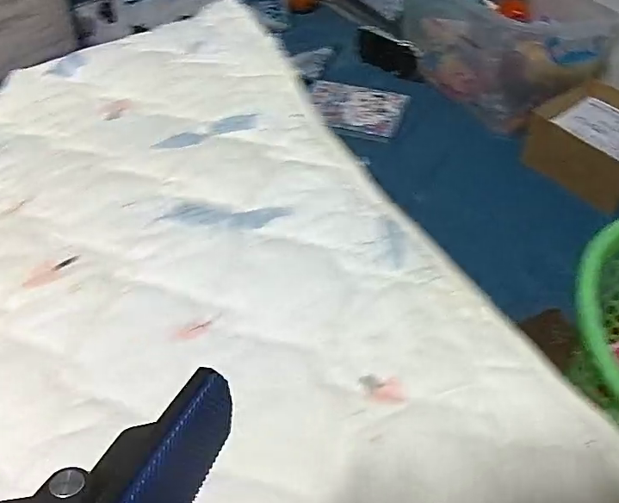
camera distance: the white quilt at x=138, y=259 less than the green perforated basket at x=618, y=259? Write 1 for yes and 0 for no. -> 1
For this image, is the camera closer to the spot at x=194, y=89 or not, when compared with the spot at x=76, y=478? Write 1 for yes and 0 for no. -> 0
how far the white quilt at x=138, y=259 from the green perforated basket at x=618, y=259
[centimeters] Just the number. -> 37.9
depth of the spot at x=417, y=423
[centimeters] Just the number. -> 24.4
